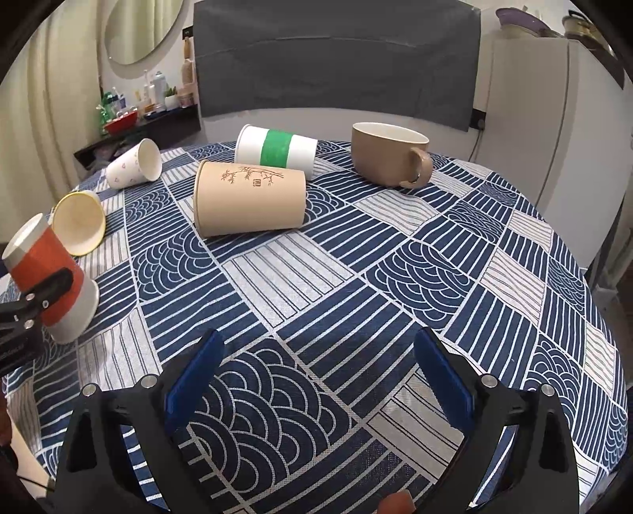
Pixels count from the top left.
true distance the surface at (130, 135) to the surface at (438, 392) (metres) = 1.19
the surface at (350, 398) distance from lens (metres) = 0.11
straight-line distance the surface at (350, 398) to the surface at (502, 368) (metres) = 0.11
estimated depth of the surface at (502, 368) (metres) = 0.11
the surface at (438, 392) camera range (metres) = 0.08
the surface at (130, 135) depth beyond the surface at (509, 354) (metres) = 0.57
